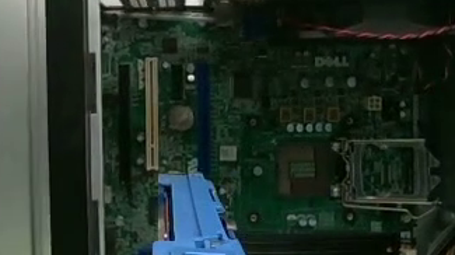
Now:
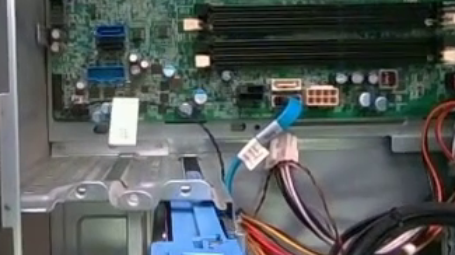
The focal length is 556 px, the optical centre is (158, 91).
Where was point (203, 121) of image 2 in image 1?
out of view
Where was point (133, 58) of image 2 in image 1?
out of view
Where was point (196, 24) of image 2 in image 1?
out of view
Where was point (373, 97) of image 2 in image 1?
out of view
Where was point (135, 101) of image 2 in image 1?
out of view
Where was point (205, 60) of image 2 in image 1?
out of view
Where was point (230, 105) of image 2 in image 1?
out of view
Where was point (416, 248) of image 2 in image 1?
out of view
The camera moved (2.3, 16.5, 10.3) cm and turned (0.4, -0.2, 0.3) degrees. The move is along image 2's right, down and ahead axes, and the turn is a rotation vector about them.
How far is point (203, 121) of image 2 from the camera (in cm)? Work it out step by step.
Match in image 1: out of view, so can't triangulate
Depth ≈ 33.4 cm
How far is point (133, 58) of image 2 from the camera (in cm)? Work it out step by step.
Match in image 1: out of view, so can't triangulate
Depth ≈ 31.9 cm
